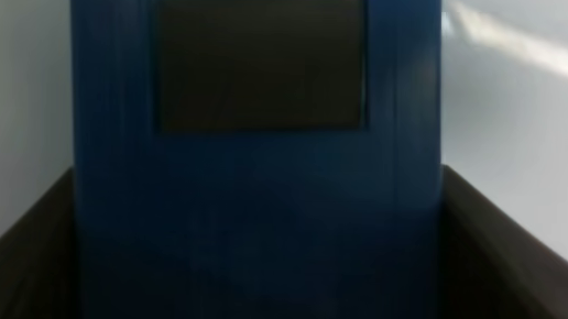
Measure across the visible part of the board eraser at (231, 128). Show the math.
Actual size ~ 5.3 cm
Opposite edges: (75, 128), (439, 128)
Size in pixels = 439 - 75 = 364 px
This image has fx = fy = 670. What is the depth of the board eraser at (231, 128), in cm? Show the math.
Distance from the camera = focal length * actual size / size in pixels = 670 * 5.3 / 364 = 9.8 cm
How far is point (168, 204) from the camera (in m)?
0.095
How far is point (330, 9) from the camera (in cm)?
9.5
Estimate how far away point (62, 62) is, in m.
0.149
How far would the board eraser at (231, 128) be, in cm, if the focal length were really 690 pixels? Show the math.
Distance from the camera = focal length * actual size / size in pixels = 690 * 5.3 / 364 = 10.0 cm
